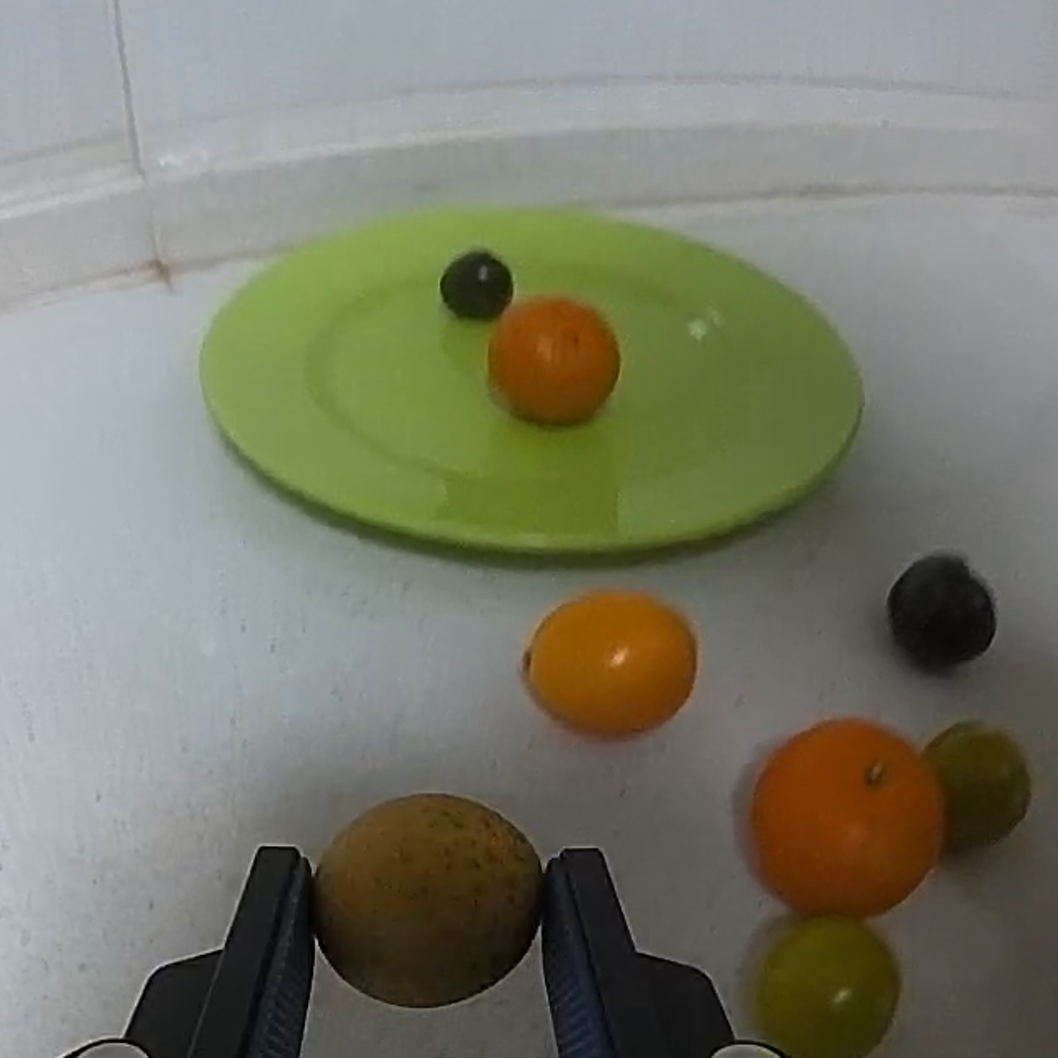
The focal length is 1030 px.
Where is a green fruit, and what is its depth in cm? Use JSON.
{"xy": [977, 783], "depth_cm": 19.2}
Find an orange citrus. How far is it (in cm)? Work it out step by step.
Location: (610, 663)
Edges: (522, 665), (698, 665)
Size in the image = 698 - 522 = 176 px
True size ≈ 3.9 cm
Distance from the camera = focal length · true size / size in the image = 1030 · 3.9 / 176 = 22.8 cm
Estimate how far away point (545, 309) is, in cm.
29.8
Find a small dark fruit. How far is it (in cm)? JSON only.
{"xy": [477, 285], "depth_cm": 35.1}
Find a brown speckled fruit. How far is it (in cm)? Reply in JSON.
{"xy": [427, 900], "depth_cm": 10.6}
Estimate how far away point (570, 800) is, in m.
0.219
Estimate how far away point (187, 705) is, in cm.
24.0
